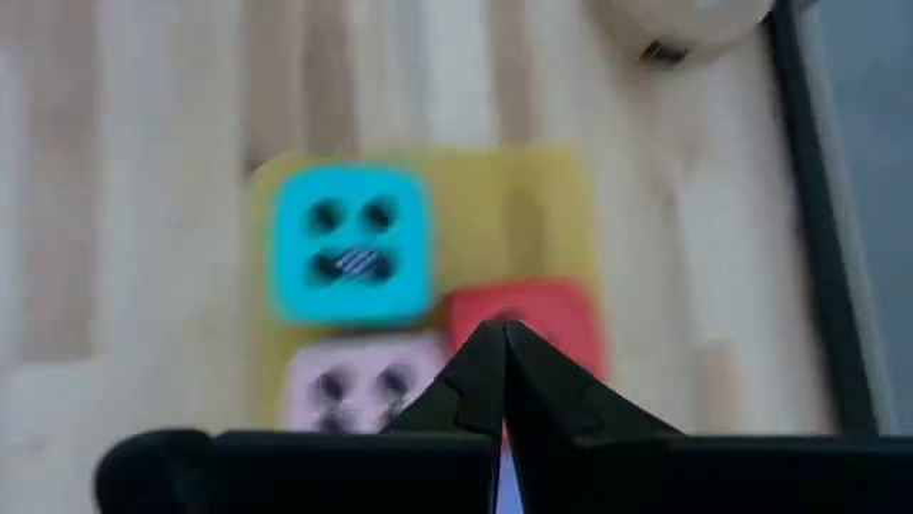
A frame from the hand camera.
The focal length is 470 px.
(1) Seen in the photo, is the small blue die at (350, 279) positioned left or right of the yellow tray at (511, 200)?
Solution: left
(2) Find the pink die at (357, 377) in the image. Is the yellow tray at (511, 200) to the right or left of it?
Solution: right
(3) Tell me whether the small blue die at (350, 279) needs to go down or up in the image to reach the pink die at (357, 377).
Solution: down
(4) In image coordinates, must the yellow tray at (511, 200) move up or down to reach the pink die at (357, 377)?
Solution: down
